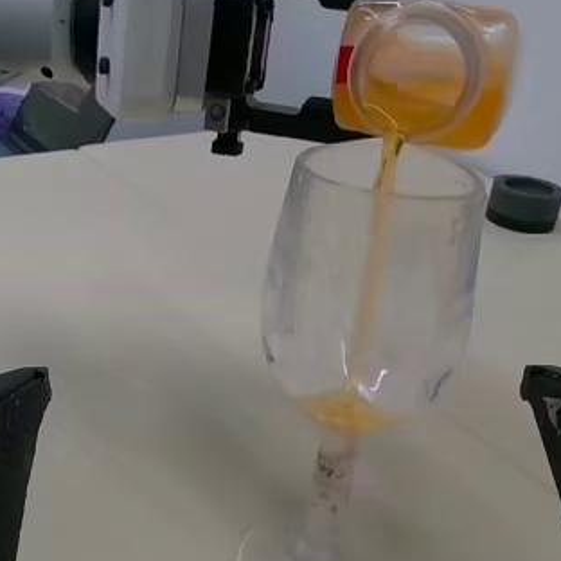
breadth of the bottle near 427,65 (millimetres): 53
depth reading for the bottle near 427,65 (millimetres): 210
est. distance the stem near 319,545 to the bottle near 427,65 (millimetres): 191
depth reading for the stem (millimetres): 296
